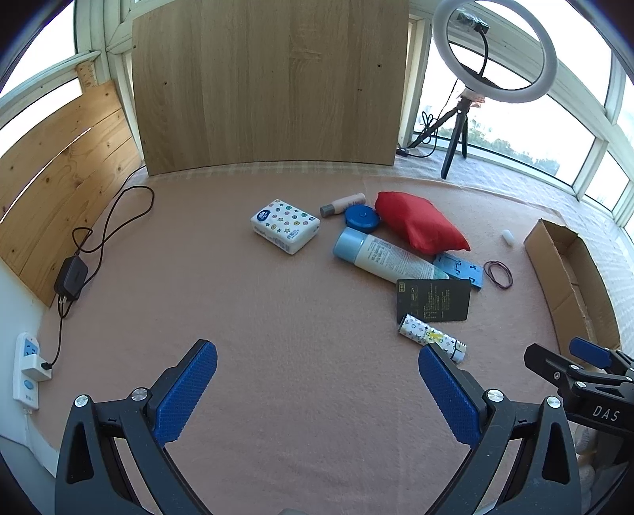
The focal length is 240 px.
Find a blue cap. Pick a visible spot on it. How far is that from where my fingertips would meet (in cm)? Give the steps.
Where the fingertips would meet: at (317, 333), depth ≈ 13.1 cm
Blue cap: at (351, 240), depth ≈ 27.7 cm
Ahead = object depth - fingertip depth = 27.7 - 13.1 = 14.6 cm
Right of the fingertips ≈ 3.8 cm
Down from the fingertips ≈ -6.8 cm
Distance = √(ahead² + right² + down²) = √(14.6² + 3.8² + (-6.8)²) = 16.5 cm
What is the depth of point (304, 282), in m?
0.275
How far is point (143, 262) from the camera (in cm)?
28.6
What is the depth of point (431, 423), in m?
0.180
